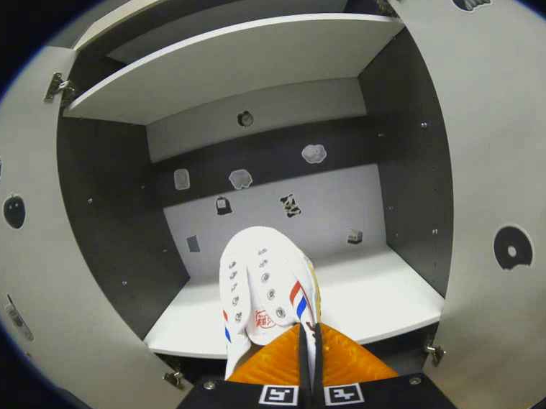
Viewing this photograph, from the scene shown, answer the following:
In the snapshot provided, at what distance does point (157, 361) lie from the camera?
1.008 ft

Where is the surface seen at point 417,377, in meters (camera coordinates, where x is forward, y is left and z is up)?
(0.051, -0.054, -0.078)

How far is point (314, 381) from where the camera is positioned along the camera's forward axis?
0.068 meters

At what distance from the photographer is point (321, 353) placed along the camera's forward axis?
90mm

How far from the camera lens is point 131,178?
45.7 cm

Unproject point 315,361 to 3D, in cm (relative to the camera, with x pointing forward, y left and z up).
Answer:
(8.4, -1.7, -8.5)

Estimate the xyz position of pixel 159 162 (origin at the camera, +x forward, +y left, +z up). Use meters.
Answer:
(0.559, 0.311, 0.132)

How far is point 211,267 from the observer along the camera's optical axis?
0.618 meters

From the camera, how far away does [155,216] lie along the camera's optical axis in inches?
21.16

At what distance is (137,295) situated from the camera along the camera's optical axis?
37.2cm

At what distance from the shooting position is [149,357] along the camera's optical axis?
29.5 centimetres

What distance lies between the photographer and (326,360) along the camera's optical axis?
0.085 meters
